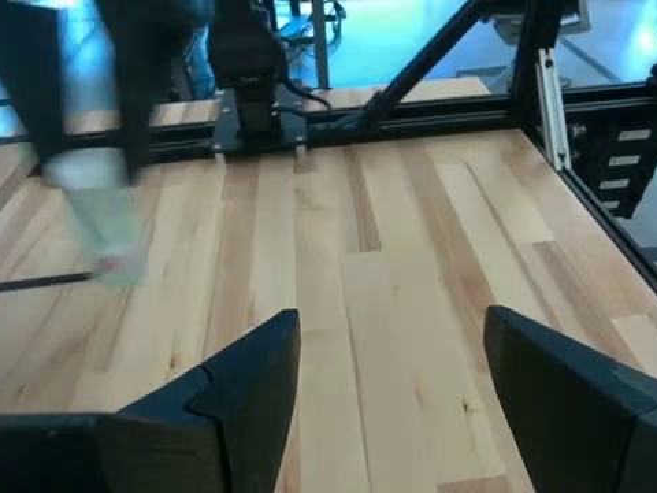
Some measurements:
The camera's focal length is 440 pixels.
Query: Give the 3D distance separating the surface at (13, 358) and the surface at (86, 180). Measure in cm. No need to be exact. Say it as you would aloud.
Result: Twenty-nine centimetres.
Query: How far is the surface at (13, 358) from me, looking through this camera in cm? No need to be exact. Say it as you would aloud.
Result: Thirty-nine centimetres.
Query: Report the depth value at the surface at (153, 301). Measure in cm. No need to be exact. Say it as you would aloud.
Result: Forty-two centimetres.
